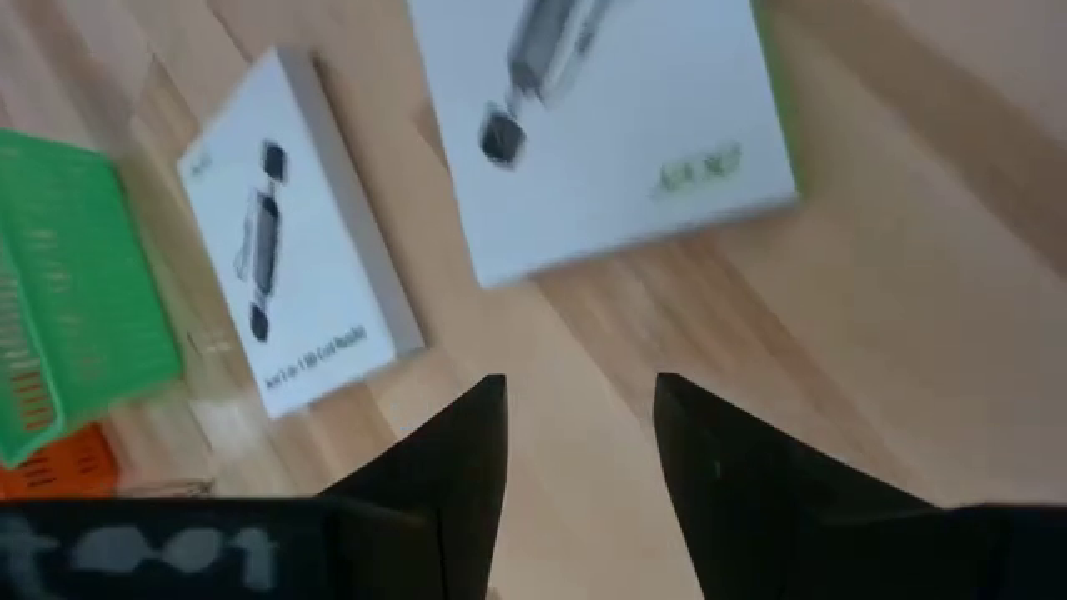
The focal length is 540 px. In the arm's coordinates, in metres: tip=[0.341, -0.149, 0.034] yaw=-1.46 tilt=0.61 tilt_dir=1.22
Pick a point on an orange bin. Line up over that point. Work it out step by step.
Orange bin: at (72, 469)
Spot straight below the gripper: (657, 364)
Gap right in the picture ~ -0.368 m
Gap up in the picture ~ -0.101 m
Picture right, in the arm's axes = (cos(yaw), sin(yaw)) = (cos(-1.46), sin(-1.46)) = (0.111, -0.994)
Picture up, in the arm's axes = (-sin(yaw), cos(yaw)) = (0.994, 0.111)
Move = gap right * picture right + gap up * picture up = -0.368 * (0.111, -0.994) + (-0.101) * (0.994, 0.111) = (-0.141, 0.355) m
Target = tip + move = (0.341, -0.149) + (-0.141, 0.355) = (0.200, 0.206) m
Distance to move = sqrt((-0.141)**2 + 0.355**2) = 0.382 m
Lined up to begin with (within 0.02 m)? 0.382 >= 0.02, so no
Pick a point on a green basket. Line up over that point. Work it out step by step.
Green basket: at (87, 340)
Spot straight below the gripper: (657, 364)
Gap right in the picture ~ -0.255 m
Gap up in the picture ~ -0.008 m, ignoring height (the point only appears above the landing spot because of the viewpoint)
Picture right, in the arm's axes = (cos(yaw), sin(yaw)) = (cos(-1.46), sin(-1.46)) = (0.111, -0.994)
Picture up, in the arm's axes = (-sin(yaw), cos(yaw)) = (0.994, 0.111)
Move = gap right * picture right + gap up * picture up = -0.255 * (0.111, -0.994) + (-0.008) * (0.994, 0.111) = (-0.036, 0.253) m
Target = tip + move = (0.341, -0.149) + (-0.036, 0.253) = (0.305, 0.104) m
Distance to move = sqrt((-0.036)**2 + 0.253**2) = 0.256 m
Lined up to begin with (within 0.02 m)? 0.256 >= 0.02, so no
